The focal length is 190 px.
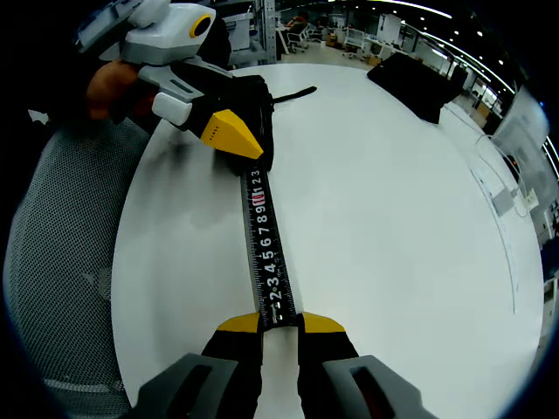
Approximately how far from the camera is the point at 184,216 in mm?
165

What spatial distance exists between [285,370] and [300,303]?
0.184 feet

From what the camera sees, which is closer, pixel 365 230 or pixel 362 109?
pixel 365 230

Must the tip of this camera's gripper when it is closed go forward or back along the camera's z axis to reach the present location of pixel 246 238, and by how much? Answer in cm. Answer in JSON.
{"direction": "forward", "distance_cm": 2.3}

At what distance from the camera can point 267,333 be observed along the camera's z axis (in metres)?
0.12

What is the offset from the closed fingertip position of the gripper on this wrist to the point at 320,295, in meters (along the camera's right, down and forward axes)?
(0.026, -0.005, 0.006)

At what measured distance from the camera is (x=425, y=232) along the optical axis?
0.15m

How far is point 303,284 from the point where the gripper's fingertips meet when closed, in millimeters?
21

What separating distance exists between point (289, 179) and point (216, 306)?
0.440 ft

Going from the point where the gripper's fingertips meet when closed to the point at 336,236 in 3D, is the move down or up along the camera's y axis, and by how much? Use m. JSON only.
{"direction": "up", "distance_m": 0.049}

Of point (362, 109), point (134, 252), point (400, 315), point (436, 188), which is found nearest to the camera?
point (400, 315)

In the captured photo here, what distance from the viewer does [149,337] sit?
4.37 inches

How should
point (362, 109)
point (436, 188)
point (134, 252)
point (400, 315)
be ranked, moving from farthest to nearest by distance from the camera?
point (362, 109) > point (436, 188) > point (134, 252) > point (400, 315)

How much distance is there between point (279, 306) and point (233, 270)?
0.174 ft

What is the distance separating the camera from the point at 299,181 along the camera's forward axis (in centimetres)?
17.8

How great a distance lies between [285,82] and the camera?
0.964 ft

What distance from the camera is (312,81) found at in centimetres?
29.4

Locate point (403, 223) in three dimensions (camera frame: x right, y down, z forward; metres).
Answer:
(0.120, 0.002, 0.155)

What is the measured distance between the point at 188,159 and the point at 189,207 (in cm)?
7.6

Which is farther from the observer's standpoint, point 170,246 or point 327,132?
point 327,132

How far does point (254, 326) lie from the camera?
0.08 meters

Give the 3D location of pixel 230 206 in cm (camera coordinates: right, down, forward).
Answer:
(-4.8, -1.4, 16.8)

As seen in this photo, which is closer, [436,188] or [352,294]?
[352,294]

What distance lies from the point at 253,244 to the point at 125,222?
0.571ft

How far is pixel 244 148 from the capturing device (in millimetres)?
130

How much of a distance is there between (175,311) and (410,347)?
8.11 inches

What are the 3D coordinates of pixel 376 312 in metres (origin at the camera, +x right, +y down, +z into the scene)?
(0.077, 0.074, 0.122)
